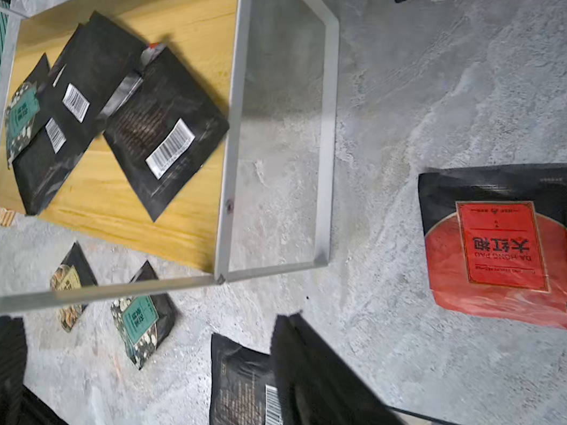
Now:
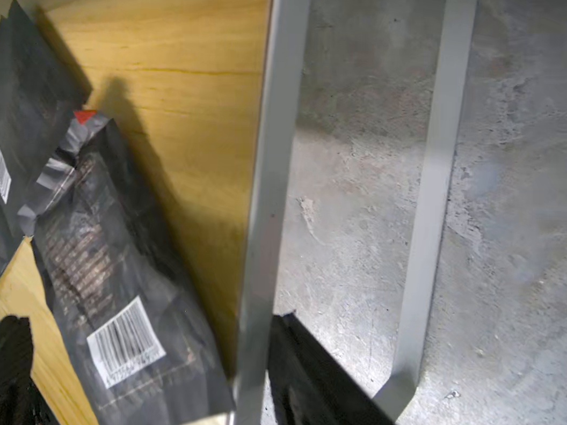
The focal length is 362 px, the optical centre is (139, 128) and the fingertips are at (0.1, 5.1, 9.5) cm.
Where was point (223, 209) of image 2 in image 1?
[220, 66]
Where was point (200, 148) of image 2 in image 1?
[210, 48]
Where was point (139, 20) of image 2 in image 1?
[179, 6]
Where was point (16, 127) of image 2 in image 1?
[96, 73]
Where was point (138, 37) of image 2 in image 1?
[176, 14]
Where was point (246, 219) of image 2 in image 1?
[228, 66]
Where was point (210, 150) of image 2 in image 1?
[215, 47]
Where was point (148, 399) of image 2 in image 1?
[181, 169]
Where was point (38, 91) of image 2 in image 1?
[115, 49]
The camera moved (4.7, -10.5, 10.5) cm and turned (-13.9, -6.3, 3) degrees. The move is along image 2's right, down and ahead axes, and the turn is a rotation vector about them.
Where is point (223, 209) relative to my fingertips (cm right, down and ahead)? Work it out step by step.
In image 1: (220, 66)
Lens distortion: small
With the camera's turn undone = (220, 66) rotated by (13.9, 6.3, -3) degrees = (265, -40)
Disparity in y = -40 - 209 = -249 px
Pixels from centre = -40 - 128 = -168 px
Depth = (focal length × move down - pixels from centre × move ahead) / disparity = (362 × (-10.5) - (-168) × 10.5) / (-249) = (-3801 - (-1764)) / (-249) = -2037 / (-249) = 8.2 cm
Right of the camera = (x - centre x) × depth / focal length = (223 - 139) × 8.2 / 362 = 1.9 cm
Down from the camera = (y - centre y) × depth / focal length = (209 - 128) × 8.2 / 362 = 1.8 cm
Offset = (right, down, depth) - fingertips = (1.9, 1.8, 8.2) - (0.1, 5.1, 9.5) = (1.8, -3.3, -1.3) cm
Is that point where the fingertips would close? no
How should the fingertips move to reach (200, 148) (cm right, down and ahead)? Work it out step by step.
In image 1: (210, 48)
Lens distortion: small
With the camera's turn undone = (210, 48) rotated by (13.9, 6.3, -3) degrees = (254, -61)
Disparity in y = -61 - 148 = -209 px
Pixels from centre = -61 - 128 = -189 px
Depth = (focal length × move down - pixels from centre × move ahead) / disparity = (362 × (-10.5) - (-189) × 10.5) / (-209) = (-3801 - (-1984.5)) / (-209) = -1816.5 / (-209) = 8.7 cm
Right of the camera = (x - centre x) × depth / focal length = (200 - 139) × 8.7 / 362 = 1.5 cm
Down from the camera = (y - centre y) × depth / focal length = (148 - 128) × 8.7 / 362 = 0.5 cm
Offset = (right, down, depth) - fingertips = (1.5, 0.5, 8.7) - (0.1, 5.1, 9.5) = (1.4, -4.6, -0.8) cm
Is that point where the fingertips would close? no
